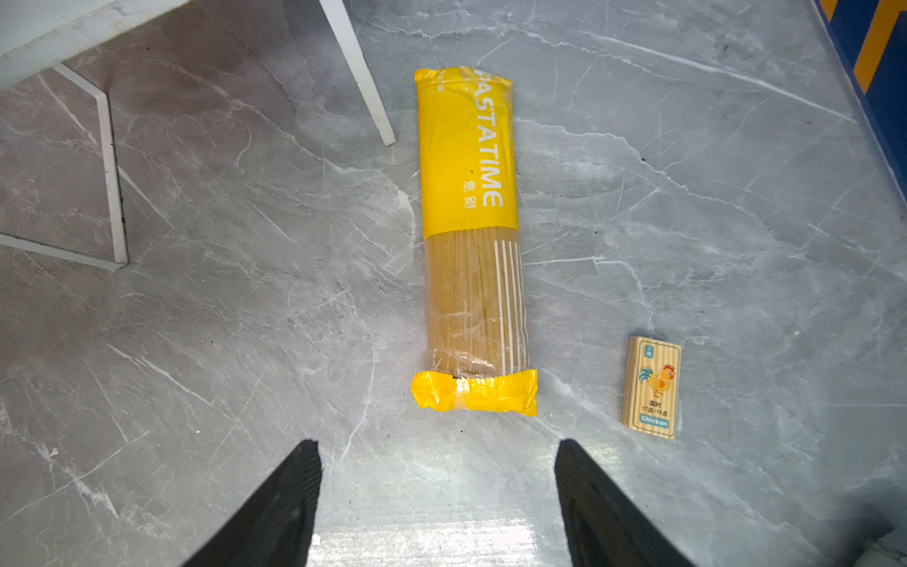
> Align with the small wooden chicken block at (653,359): left or right?
Right.
> Determine whether the bright yellow plastic spaghetti bag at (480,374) is within 7 centimetres of the end-effector fingertips.
no
> how far forward must the claw go to be level with the small wooden chicken block
11.2 centimetres forward.
